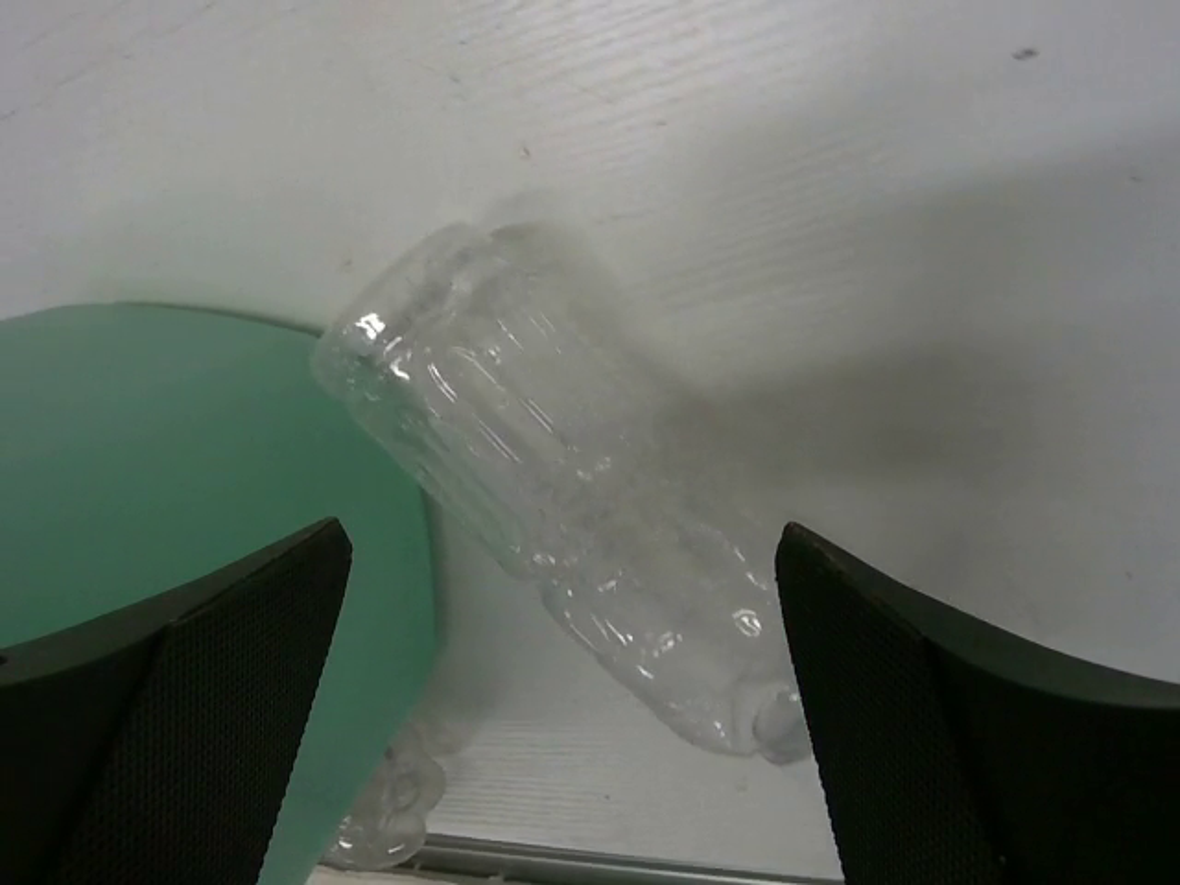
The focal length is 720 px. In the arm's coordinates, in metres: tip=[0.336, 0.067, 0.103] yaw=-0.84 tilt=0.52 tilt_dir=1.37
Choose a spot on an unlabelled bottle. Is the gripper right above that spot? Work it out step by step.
Unlabelled bottle: at (555, 500)
Going straight down, the gripper lands at: (666, 377)
Error right in the picture ~ -0.039 m
Error up in the picture ~ -0.052 m
Picture right, in the arm's axes = (cos(yaw), sin(yaw)) = (cos(-0.84), sin(-0.84)) = (0.667, -0.745)
Picture up, in the arm's axes = (-sin(yaw), cos(yaw)) = (0.745, 0.667)
Move = error right * picture right + error up * picture up = -0.039 * (0.667, -0.745) + (-0.052) * (0.745, 0.667) = (-0.065, -0.006) m
Target = tip + move = (0.336, 0.067) + (-0.065, -0.006) = (0.271, 0.061) m
Distance to move = sqrt((-0.065)**2 + (-0.006)**2) = 0.065 m
Lined up (within 0.02 m)? 0.065 >= 0.02, so no
